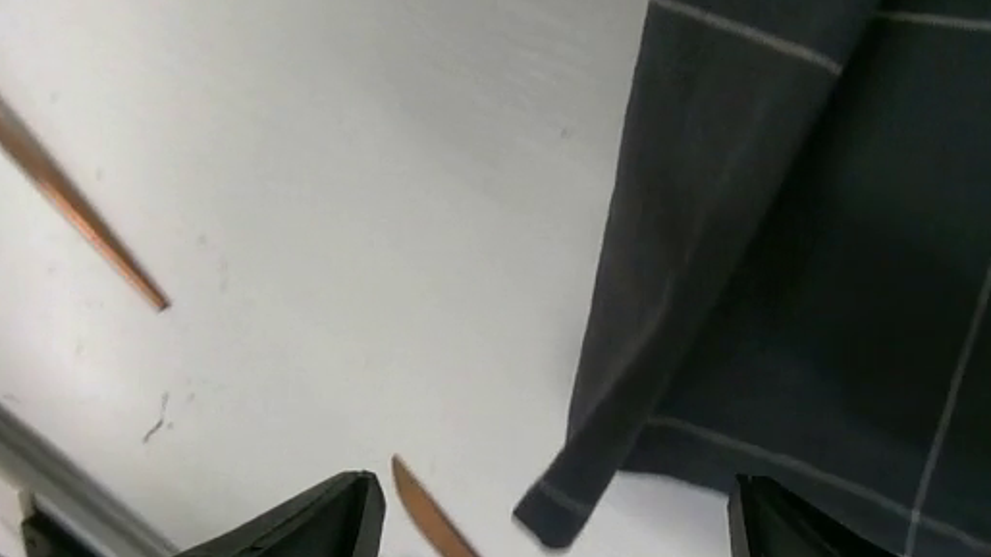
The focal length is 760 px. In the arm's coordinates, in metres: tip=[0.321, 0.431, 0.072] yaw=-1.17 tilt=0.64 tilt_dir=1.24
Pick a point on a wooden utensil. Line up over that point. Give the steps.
Wooden utensil: at (425, 513)
Where the gripper would land: (587, 458)
Offset right in the picture ≈ -0.085 m
Offset up in the picture ≈ -0.069 m
Picture right, in the arm's axes = (cos(yaw), sin(yaw)) = (cos(-1.17), sin(-1.17)) = (0.390, -0.921)
Picture up, in the arm's axes = (-sin(yaw), cos(yaw)) = (0.921, 0.390)
Move = offset right × picture right + offset up × picture up = -0.085 × (0.390, -0.921) + (-0.069) × (0.921, 0.390) = (-0.097, 0.051) m
Target = tip + move = (0.321, 0.431) + (-0.097, 0.051) = (0.224, 0.482) m
Length of the move = √((-0.097)² + 0.051²) = 0.110 m
Already lined up (within 0.02 m)? 0.110 ≥ 0.02, so no
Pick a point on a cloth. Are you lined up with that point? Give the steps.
Cloth: at (887, 284)
Where the gripper would land: (587, 458)
Offset right in the picture ≈ 0.048 m
Offset up in the picture ≈ 0.035 m
Picture right, in the arm's axes = (cos(yaw), sin(yaw)) = (cos(-1.17), sin(-1.17)) = (0.390, -0.921)
Picture up, in the arm's axes = (-sin(yaw), cos(yaw)) = (0.921, 0.390)
Move = offset right × picture right + offset up × picture up = 0.048 × (0.390, -0.921) + 0.035 × (0.921, 0.390) = (0.051, -0.031) m
Target = tip + move = (0.321, 0.431) + (0.051, -0.031) = (0.372, 0.400) m
Length of the move = √(0.051² + (-0.031)²) = 0.060 m
Lined up (within 0.02 m)? 0.060 ≥ 0.02, so no
